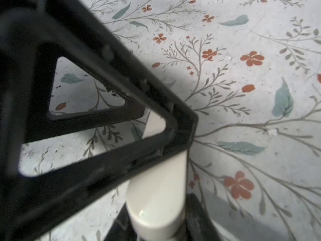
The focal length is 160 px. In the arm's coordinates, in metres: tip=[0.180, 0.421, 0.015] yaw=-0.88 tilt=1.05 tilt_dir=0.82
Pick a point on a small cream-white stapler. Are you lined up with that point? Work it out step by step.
Small cream-white stapler: pixel (157, 208)
Spot straight below the gripper: (160, 203)
Gap right in the picture ≈ 0.007 m
Gap up in the picture ≈ -0.004 m
Picture right, in the arm's axes = (cos(yaw), sin(yaw)) = (cos(-0.88), sin(-0.88)) = (0.637, -0.771)
Picture up, in the arm's axes = (-sin(yaw), cos(yaw)) = (0.771, 0.637)
Move = gap right × picture right + gap up × picture up = 0.007 × (0.637, -0.771) + (-0.004) × (0.771, 0.637) = (0.001, -0.008) m
Target = tip + move = (0.180, 0.421) + (0.001, -0.008) = (0.181, 0.413) m
Length of the move = √(0.001² + (-0.008)²) = 0.008 m
Lined up (within 0.02 m)? 0.008 < 0.02, so yes
